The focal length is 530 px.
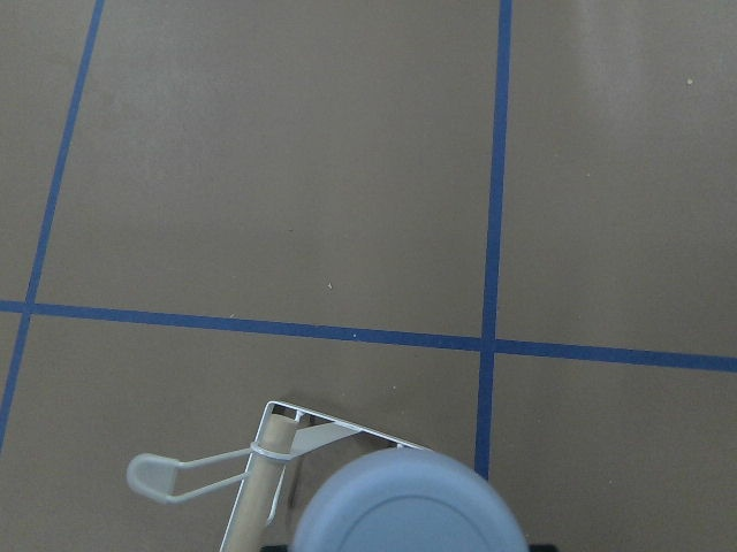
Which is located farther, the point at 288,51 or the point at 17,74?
the point at 17,74

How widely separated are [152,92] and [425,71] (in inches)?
10.04

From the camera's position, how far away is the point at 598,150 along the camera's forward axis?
0.406m

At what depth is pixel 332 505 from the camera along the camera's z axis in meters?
0.148

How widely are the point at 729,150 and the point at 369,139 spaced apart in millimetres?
270

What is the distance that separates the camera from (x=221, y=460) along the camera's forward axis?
16.30 inches

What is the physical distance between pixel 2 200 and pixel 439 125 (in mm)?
417

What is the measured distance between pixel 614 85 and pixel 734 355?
0.711 feet

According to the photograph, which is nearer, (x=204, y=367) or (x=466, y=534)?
(x=466, y=534)

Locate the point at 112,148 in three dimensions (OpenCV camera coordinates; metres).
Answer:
(-0.238, -0.120, 0.496)

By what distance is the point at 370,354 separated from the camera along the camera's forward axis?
1.340 ft

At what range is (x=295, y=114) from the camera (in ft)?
1.524

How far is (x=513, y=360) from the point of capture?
15.25 inches

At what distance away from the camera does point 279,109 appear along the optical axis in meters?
0.468

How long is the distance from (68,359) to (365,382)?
26.2 cm

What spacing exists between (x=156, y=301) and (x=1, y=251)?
174 millimetres

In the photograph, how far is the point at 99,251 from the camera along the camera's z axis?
1.559 ft

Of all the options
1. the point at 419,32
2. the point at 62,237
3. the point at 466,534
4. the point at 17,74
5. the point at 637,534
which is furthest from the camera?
the point at 17,74

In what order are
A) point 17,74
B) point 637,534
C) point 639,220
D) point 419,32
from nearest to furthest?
point 637,534, point 639,220, point 419,32, point 17,74

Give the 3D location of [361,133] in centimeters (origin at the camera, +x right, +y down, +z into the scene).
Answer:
(-0.6, -12.1, 44.8)

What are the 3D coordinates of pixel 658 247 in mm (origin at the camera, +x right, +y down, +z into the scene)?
(208, -22, 383)

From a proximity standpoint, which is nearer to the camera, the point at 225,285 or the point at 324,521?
the point at 324,521

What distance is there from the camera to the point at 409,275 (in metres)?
0.416
